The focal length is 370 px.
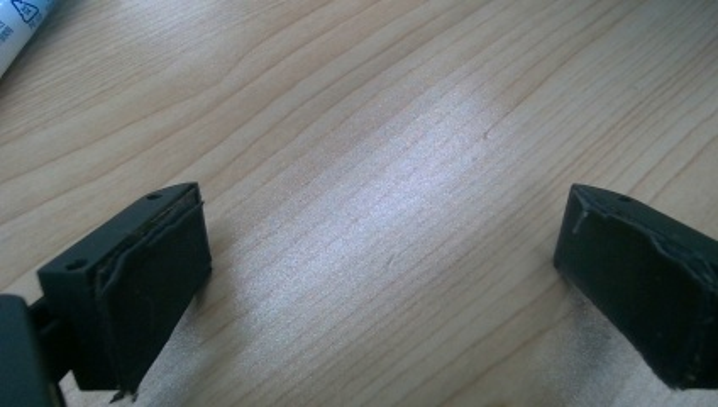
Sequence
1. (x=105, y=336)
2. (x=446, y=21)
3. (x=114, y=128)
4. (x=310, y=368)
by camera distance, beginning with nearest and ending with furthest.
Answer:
(x=105, y=336), (x=310, y=368), (x=114, y=128), (x=446, y=21)

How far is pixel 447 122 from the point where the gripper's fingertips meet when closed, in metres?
0.036

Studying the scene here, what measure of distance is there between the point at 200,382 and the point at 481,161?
0.095 meters

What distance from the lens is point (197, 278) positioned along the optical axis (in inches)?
3.20

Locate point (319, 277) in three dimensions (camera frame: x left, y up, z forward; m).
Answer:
(0.010, -0.019, 0.095)

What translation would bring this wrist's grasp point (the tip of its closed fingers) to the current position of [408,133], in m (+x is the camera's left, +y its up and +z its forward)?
(-0.005, 0.028, 0.001)

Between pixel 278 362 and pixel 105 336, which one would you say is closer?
pixel 105 336

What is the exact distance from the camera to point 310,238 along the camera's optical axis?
3.90 inches

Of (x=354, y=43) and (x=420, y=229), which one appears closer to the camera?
(x=420, y=229)

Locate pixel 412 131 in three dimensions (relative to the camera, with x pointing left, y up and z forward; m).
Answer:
(-0.017, 0.022, 0.114)

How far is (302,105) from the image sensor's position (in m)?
0.116

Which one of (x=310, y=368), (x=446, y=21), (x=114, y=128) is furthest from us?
(x=446, y=21)

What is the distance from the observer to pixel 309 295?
93 millimetres

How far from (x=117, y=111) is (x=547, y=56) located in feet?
0.473

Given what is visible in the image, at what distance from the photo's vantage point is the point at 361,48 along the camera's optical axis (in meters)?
0.127

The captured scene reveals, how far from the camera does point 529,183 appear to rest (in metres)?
0.107

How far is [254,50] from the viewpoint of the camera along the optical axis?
0.125 metres

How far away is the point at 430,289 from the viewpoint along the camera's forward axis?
3.72 inches

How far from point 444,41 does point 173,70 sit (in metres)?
0.093

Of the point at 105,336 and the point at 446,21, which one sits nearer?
the point at 105,336

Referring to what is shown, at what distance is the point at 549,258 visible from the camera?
0.099 metres

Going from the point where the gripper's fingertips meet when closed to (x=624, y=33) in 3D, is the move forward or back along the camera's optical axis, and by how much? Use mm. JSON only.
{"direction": "forward", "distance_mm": 20}

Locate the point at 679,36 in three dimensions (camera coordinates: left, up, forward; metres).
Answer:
(-0.117, 0.061, 0.133)

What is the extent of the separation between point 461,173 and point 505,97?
0.110ft

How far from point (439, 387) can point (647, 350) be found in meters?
0.042

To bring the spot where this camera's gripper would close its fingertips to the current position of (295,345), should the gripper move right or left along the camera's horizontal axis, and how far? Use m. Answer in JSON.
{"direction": "left", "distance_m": 0.026}

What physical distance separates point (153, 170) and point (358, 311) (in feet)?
0.235
